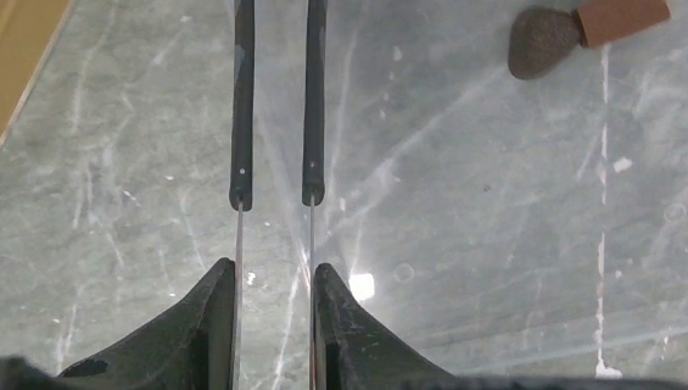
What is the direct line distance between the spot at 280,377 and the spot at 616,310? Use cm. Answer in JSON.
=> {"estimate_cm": 19.5}
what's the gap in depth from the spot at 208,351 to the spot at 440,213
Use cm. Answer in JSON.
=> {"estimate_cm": 19.6}
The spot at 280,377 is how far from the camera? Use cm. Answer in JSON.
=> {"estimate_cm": 31.3}
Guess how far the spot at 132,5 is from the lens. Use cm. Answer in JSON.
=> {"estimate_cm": 26.2}
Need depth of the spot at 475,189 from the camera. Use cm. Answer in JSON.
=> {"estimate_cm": 28.4}
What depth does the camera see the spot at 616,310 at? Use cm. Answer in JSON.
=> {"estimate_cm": 30.0}
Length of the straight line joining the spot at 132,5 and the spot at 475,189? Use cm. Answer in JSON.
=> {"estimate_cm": 20.2}
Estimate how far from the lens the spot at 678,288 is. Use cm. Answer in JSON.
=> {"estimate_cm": 29.7}
